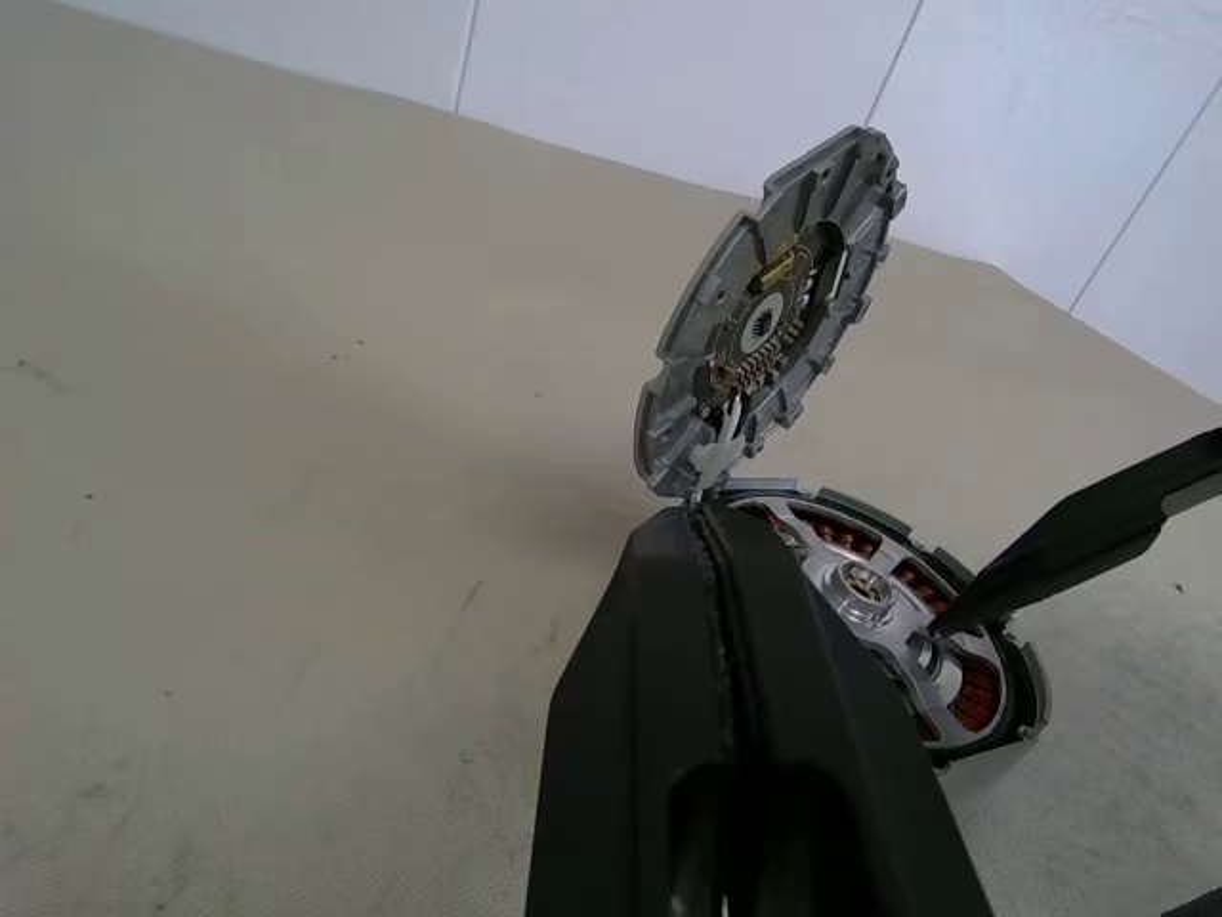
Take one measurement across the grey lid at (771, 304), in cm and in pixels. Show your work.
Real span ≈ 8.5 cm
Endpoints: (653, 490), (881, 134)
Apparent span = √((881 - 653)² + (490 - 134)²) = 423 px
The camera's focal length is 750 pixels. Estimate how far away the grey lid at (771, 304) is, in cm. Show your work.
Depth = focal length · real span / apparent span = 750 · 8.5 / 423 = 15.1 cm
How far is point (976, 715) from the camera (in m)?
0.17
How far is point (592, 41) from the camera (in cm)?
64.0
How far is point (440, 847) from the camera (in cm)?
12.8
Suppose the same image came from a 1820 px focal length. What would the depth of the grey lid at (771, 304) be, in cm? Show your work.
Depth = focal length · real span / apparent span = 1820 · 8.5 / 423 = 36.6 cm
